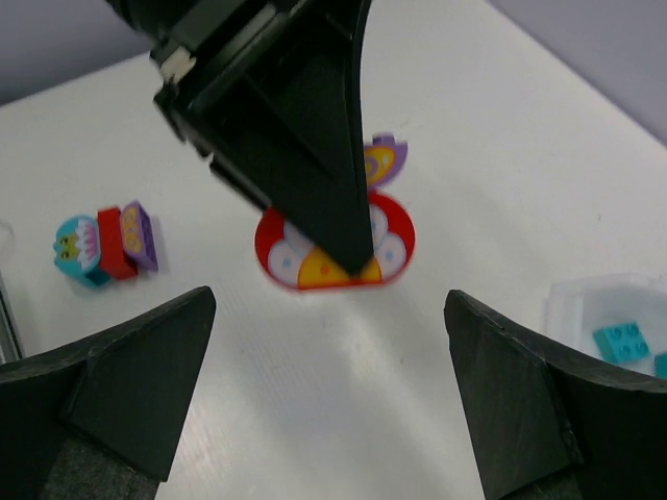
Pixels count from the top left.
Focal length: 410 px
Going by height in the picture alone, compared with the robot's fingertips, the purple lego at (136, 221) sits higher.
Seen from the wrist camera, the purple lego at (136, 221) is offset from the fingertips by 0.191 meters to the left.
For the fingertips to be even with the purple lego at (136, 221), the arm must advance 0.184 meters.
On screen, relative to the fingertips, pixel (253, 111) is higher.
